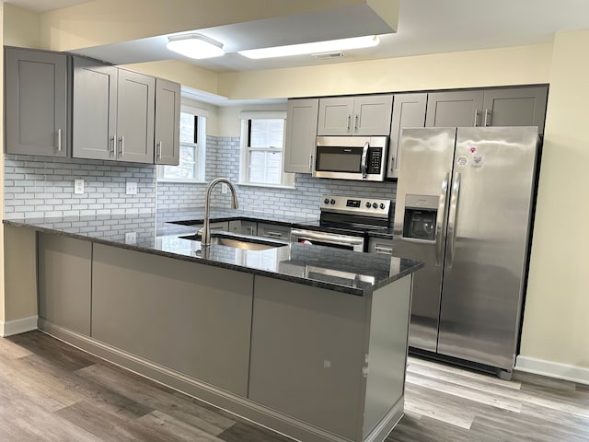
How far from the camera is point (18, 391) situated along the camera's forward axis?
8.93 ft

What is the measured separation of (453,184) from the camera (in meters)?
3.44

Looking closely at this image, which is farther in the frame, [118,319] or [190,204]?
[190,204]

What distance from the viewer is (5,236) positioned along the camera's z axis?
11.3 feet

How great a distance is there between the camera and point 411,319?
12.1 ft

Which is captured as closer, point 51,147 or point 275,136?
point 51,147

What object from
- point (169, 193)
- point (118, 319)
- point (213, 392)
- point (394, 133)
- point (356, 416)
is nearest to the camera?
point (356, 416)

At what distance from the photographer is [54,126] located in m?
3.38

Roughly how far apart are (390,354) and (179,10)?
2329 mm

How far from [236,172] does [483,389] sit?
389cm

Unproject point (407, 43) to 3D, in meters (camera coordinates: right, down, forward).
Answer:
(0.97, -1.52, 3.82)

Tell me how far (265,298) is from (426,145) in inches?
77.6

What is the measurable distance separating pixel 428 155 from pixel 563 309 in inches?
61.6

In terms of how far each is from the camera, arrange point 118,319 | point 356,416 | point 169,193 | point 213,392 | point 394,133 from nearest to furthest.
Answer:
point 356,416 → point 213,392 → point 118,319 → point 394,133 → point 169,193

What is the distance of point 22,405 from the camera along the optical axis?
2.57 meters

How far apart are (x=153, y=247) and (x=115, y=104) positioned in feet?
5.54

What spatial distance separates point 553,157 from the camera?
338cm

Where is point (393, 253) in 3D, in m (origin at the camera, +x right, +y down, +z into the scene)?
(0.84, 0.28, 3.77)

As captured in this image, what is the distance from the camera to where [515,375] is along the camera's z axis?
3410mm

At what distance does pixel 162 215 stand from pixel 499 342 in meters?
3.37

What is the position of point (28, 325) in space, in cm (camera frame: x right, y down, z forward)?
(-218, 86, 366)

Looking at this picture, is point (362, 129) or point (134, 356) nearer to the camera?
point (134, 356)

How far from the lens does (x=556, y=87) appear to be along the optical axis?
3.37m
